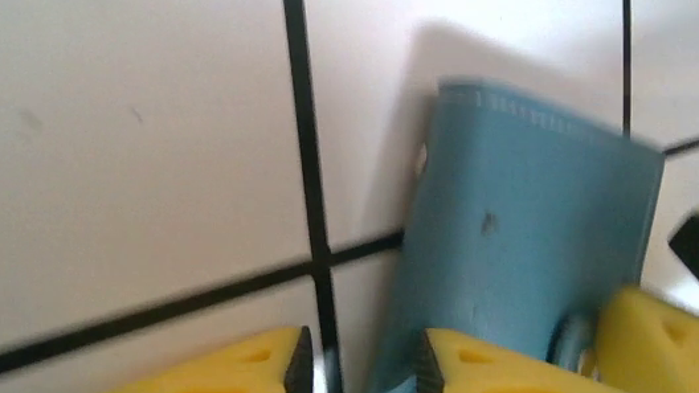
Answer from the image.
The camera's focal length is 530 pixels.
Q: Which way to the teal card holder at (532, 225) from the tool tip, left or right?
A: Right, that's it.
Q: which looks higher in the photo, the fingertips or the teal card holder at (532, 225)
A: In the photo, the teal card holder at (532, 225) appears higher than the fingertips.
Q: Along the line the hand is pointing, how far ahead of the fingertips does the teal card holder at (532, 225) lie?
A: Something like 1.7 cm.
